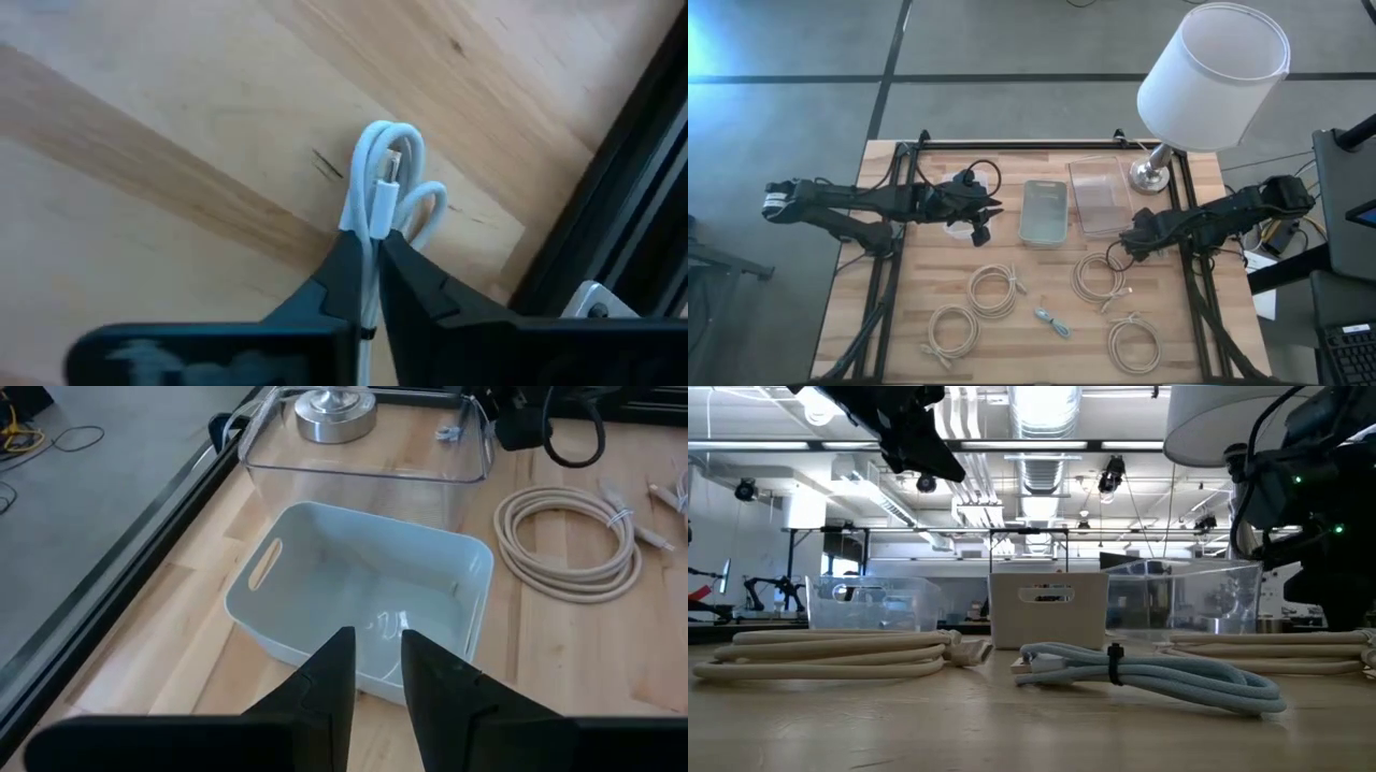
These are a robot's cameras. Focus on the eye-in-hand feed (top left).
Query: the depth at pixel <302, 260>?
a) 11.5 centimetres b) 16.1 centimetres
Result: a
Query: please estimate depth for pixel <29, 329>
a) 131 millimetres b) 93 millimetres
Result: b
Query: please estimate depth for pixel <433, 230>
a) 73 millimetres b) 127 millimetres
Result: b
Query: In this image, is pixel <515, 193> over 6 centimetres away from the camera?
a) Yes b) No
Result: a
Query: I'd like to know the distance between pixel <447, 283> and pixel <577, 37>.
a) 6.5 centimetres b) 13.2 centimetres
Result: b
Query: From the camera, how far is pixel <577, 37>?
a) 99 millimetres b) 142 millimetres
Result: b
